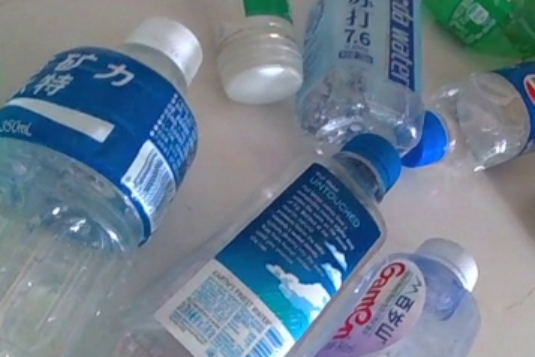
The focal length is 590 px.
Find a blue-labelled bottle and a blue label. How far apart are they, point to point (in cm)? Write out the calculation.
Blue-labelled bottle: at (363, 29), depth ≈ 29.0 cm
Blue label: at (101, 108), depth ≈ 18.8 cm
Difference across the image ≈ 9.9 cm
Depth difference = 29.0 − 18.8 = 10.2 cm
Total distance = √(difference across the image² + depth difference²) = √(9.9² + 10.2²) = 14.2 cm
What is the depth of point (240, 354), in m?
0.185
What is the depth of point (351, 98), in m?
0.273
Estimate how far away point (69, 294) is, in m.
0.181
